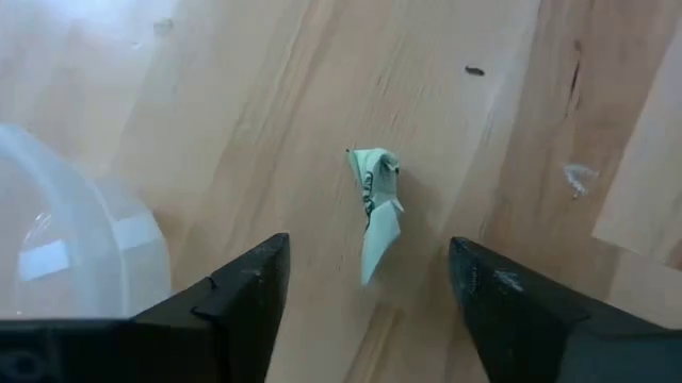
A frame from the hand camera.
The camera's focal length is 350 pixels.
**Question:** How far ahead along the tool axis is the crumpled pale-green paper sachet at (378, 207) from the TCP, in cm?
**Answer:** approx. 1 cm

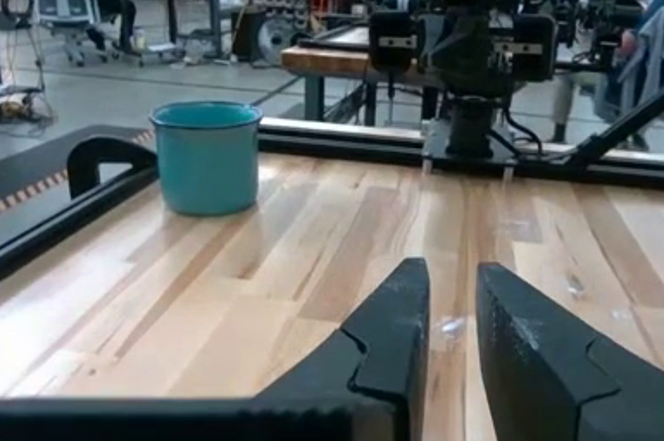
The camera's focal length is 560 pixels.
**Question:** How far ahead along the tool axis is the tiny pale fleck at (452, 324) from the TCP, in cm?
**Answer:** approx. 27 cm

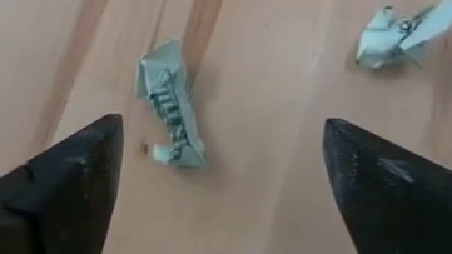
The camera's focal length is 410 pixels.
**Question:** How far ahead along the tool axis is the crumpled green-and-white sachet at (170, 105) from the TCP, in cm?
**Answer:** approx. 4 cm

